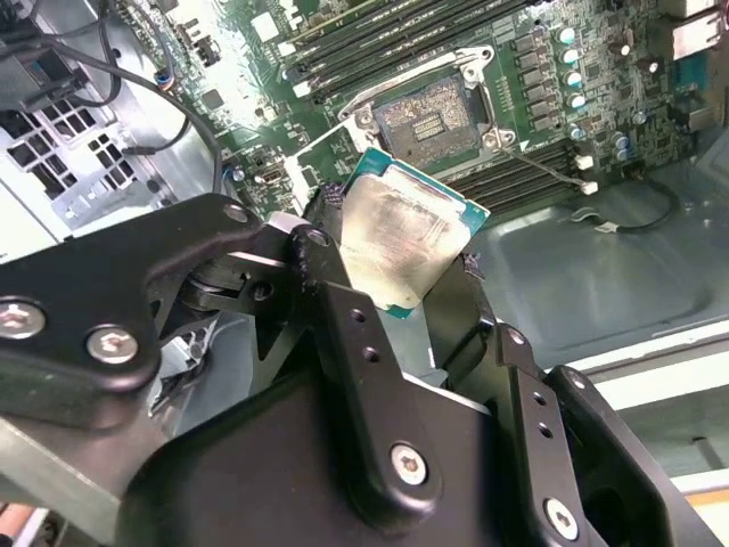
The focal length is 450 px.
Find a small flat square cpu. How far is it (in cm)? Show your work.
Pixel: (406, 246)
Edges: (342, 206), (448, 267)
Size in the image = √((448 - 342)² + (267 - 206)²) = 122 px
Real size ≈ 4.1 cm
Distance = focal length × real size / size in the image = 450 × 4.1 / 122 = 15.1 cm
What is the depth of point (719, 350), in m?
0.20
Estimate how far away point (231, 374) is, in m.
0.34
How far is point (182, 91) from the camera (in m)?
0.29
